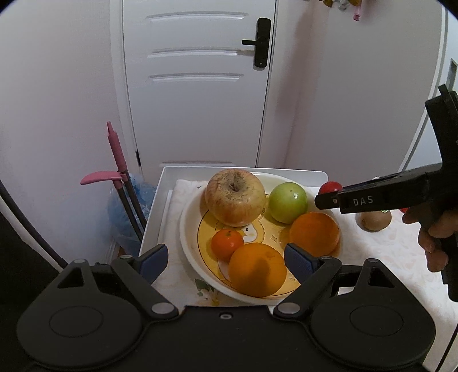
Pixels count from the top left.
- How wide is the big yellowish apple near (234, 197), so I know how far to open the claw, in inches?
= 2.7
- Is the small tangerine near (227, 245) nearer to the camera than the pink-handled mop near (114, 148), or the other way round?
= small tangerine
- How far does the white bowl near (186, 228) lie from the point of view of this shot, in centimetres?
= 22.8
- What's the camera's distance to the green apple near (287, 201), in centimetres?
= 24.6
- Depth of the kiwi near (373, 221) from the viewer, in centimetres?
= 25.8
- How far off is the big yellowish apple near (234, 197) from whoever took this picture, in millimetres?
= 226
